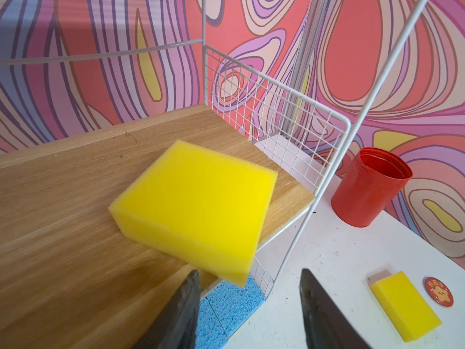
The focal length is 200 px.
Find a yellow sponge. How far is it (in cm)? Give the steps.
Location: (192, 210)
Edges: (132, 183), (260, 230)
Apparent size = √((260 − 132)² + (230 − 183)²) = 136 px
True size ≈ 8.7 cm
Distance = focal length × true size / apparent size = 200 × 8.7 / 136 = 12.8 cm
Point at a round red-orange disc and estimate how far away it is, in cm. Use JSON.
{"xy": [439, 292], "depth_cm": 39.4}
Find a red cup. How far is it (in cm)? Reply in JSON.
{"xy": [378, 174], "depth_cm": 39.4}
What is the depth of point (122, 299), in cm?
10.7
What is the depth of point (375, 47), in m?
0.488
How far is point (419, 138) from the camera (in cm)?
47.8
